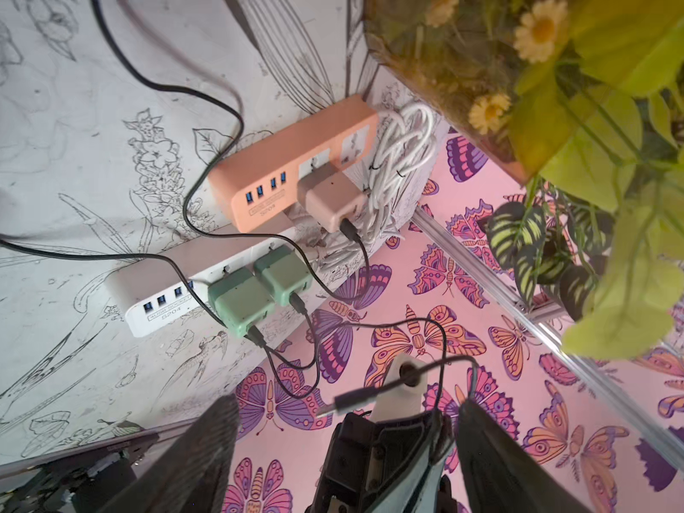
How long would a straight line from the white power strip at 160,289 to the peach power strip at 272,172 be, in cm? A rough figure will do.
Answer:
~11 cm.
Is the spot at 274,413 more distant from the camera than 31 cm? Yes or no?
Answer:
Yes.
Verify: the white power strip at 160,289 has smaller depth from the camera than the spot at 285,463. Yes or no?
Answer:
Yes.
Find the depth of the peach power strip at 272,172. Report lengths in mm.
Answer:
~216 mm.
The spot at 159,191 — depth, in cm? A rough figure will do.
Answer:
~20 cm.
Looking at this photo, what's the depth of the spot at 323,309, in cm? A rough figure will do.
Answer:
~79 cm.
